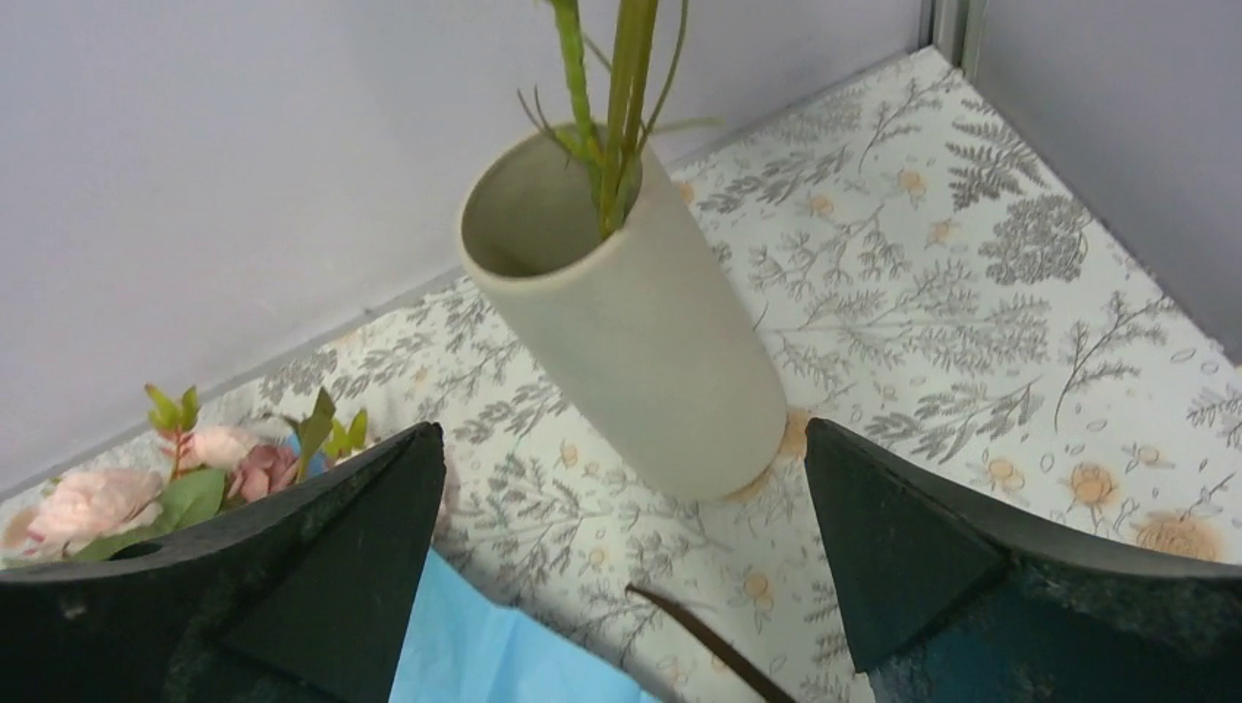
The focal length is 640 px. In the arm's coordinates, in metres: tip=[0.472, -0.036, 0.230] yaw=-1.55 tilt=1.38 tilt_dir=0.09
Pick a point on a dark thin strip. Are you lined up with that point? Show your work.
Dark thin strip: pixel (738, 665)
Where the gripper would land, going straight down: (771, 581)
Offset right in the image ≈ -0.021 m
Offset up in the image ≈ -0.040 m
Image right, in the arm's axes = (cos(yaw), sin(yaw)) = (cos(-1.55), sin(-1.55)) = (0.021, -1.000)
Image up, in the arm's axes = (-sin(yaw), cos(yaw)) = (1.000, 0.021)
Move = offset right · image right + offset up · image up = -0.021 · (0.021, -1.000) + (-0.040) · (1.000, 0.021) = (-0.040, 0.020) m
Goal = tip + move = (0.472, -0.036) + (-0.040, 0.020) = (0.432, -0.016) m
Length of the move = √((-0.040)² + 0.020²) = 0.045 m
Lined up (within 0.02 m)? 0.045 ≥ 0.02, so no
